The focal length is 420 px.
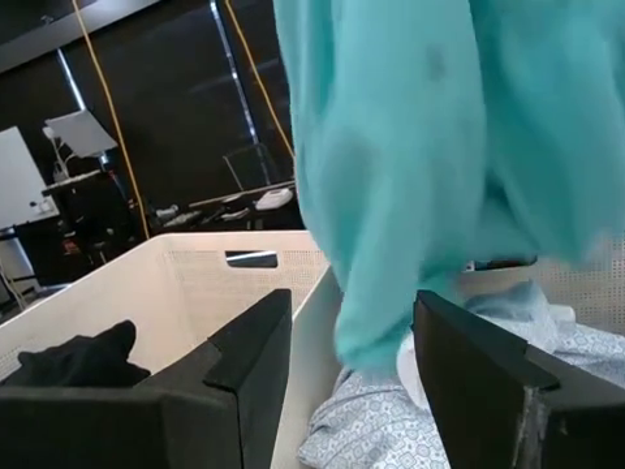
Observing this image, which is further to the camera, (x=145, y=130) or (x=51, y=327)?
(x=145, y=130)

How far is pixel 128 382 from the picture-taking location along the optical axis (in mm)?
347

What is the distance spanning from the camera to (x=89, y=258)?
249.6 cm

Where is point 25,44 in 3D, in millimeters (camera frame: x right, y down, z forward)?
(-2361, -1557, 3385)

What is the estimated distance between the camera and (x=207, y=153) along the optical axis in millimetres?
3368

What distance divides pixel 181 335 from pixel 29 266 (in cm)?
382.8

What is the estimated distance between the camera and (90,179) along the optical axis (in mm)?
2329

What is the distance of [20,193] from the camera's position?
3.423 metres

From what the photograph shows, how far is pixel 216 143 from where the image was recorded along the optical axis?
3.340 metres

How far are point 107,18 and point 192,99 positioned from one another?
2.940 feet

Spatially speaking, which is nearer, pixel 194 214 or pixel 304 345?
pixel 304 345

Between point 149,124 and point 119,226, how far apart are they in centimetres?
135.4

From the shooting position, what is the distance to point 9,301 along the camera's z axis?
3824 millimetres

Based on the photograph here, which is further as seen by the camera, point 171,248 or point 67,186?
point 67,186

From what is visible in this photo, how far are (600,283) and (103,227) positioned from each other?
8.114ft

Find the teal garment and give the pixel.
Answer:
(456, 171)

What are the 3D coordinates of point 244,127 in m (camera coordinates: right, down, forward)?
(-0.536, -0.836, 3.278)

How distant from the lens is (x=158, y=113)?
336.2cm
